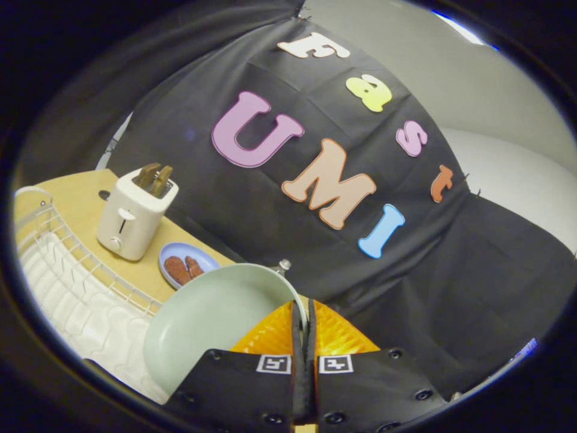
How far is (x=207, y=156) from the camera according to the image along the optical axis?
69.3 centimetres

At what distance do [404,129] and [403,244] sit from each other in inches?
30.12

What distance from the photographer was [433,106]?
179.7 cm

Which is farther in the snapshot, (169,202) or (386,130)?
(386,130)

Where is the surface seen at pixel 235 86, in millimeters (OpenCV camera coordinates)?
(-238, -630, 633)

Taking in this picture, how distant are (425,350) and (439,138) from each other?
5.147 feet

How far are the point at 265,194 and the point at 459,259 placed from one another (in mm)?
1257

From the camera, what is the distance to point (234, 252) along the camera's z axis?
32.20 inches

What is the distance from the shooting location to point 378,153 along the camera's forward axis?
33.50 inches

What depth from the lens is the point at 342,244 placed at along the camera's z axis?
0.896 m

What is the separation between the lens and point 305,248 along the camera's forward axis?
860 mm

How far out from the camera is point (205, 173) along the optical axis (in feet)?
2.328

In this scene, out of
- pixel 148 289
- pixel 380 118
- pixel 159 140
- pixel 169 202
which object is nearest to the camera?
pixel 148 289

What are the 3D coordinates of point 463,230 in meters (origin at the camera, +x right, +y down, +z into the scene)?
(1.223, 0.094, 0.980)

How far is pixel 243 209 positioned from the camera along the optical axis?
77.2cm

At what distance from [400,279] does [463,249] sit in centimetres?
51.6

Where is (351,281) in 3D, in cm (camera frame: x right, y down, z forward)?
(31.1, 37.2, 90.3)

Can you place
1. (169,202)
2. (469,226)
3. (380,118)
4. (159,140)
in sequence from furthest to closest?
1. (469,226)
2. (380,118)
3. (159,140)
4. (169,202)

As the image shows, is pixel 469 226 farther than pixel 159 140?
Yes

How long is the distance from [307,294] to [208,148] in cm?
85.6

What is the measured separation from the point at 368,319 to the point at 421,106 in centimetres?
162.4

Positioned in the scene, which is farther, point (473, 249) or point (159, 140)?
point (473, 249)

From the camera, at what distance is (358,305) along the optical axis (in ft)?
3.163
